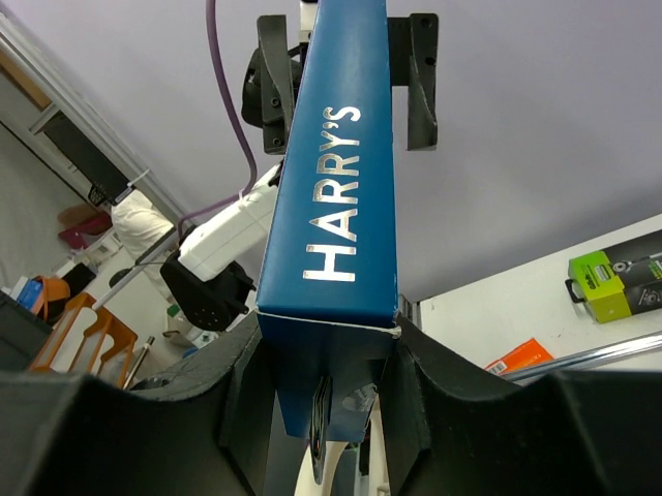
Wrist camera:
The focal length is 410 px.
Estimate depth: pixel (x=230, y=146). 30.0 inches
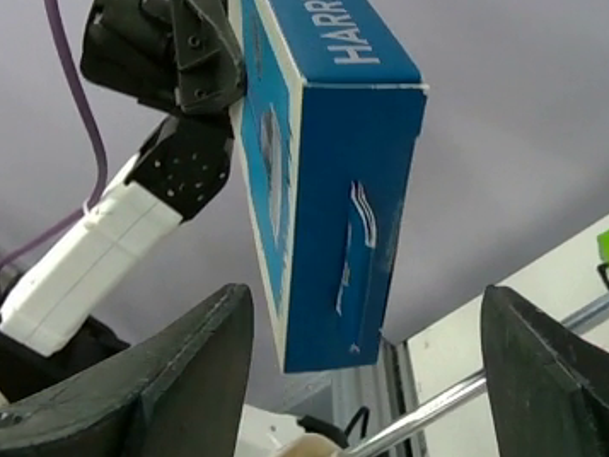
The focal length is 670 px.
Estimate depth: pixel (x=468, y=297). 37.3 inches
